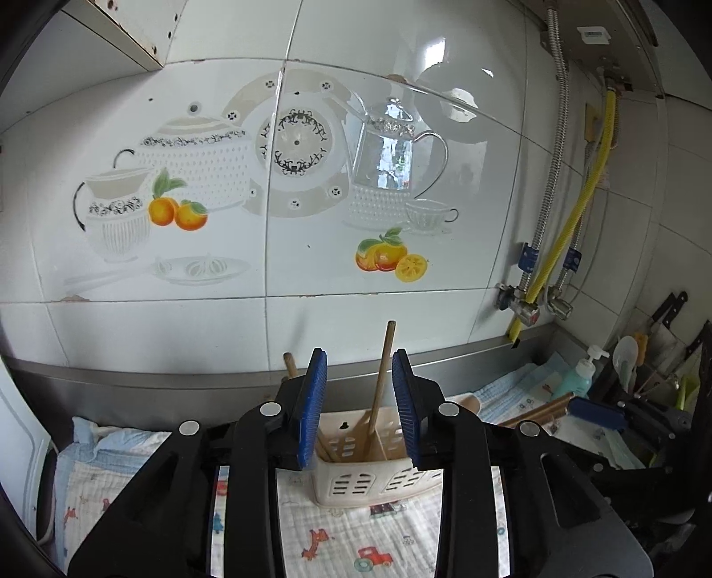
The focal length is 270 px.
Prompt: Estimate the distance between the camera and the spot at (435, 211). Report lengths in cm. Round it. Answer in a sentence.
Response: From the look of it, the spot at (435, 211) is 32 centimeters from the camera.

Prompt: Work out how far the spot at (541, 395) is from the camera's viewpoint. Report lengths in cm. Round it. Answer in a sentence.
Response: The spot at (541, 395) sits 48 centimeters from the camera.

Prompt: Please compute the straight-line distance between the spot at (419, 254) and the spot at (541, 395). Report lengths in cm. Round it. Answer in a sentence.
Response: The spot at (419, 254) and the spot at (541, 395) are 46 centimeters apart.

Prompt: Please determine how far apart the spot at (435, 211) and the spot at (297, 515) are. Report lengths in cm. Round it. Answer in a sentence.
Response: The distance separating the spot at (435, 211) and the spot at (297, 515) is roughly 42 centimeters.

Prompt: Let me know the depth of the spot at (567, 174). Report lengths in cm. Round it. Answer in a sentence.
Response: From the look of it, the spot at (567, 174) is 37 centimeters from the camera.

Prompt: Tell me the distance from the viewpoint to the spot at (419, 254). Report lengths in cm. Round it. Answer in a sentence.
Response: Looking through the camera, the spot at (419, 254) is about 34 centimeters away.

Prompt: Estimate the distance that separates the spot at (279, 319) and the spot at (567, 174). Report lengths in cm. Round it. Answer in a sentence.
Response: A string stretched from the spot at (279, 319) to the spot at (567, 174) would measure 55 centimeters.

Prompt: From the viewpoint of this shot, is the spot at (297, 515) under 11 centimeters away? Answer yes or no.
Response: no

